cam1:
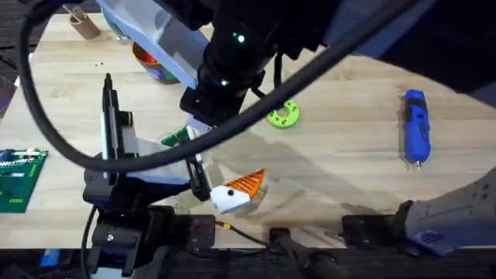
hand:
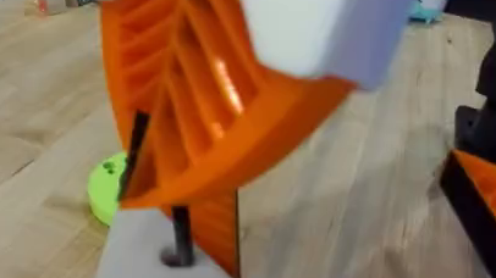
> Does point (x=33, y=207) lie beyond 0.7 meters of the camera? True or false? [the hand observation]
false
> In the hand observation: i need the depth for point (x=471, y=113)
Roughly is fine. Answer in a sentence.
The depth at point (x=471, y=113) is 0.56 meters.
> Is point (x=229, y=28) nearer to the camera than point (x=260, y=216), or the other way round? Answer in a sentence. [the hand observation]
Measured from the camera, the closer of point (x=260, y=216) and point (x=229, y=28) is point (x=229, y=28).
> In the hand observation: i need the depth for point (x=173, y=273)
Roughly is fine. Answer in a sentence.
From where the picture was taken, point (x=173, y=273) is about 0.14 meters away.
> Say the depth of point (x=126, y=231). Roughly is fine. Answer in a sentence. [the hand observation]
Point (x=126, y=231) lies at roughly 0.17 meters from the camera.
